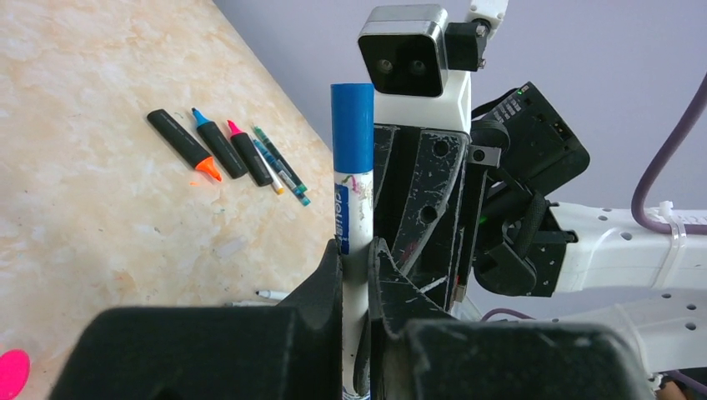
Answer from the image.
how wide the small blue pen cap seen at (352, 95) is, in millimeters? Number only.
14
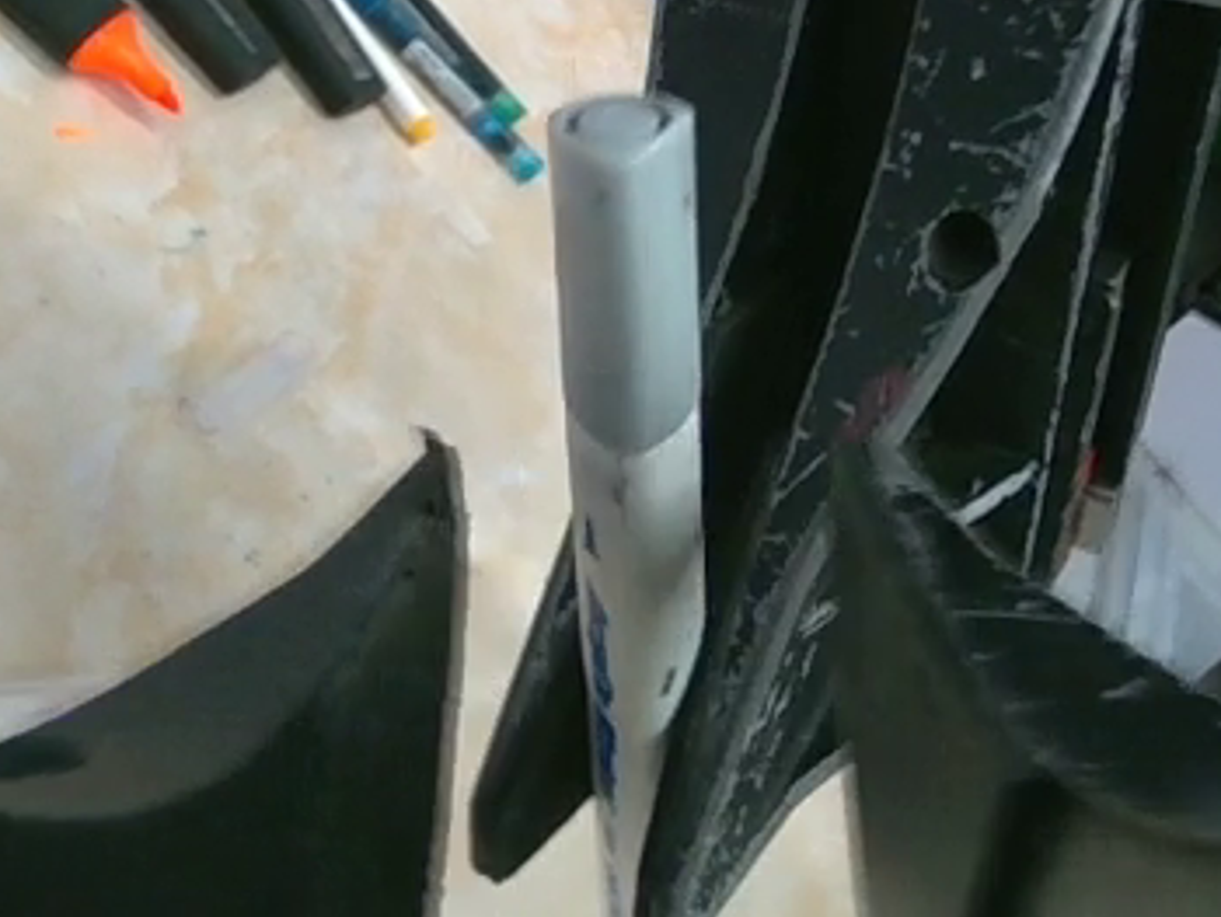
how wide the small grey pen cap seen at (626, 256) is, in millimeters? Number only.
12
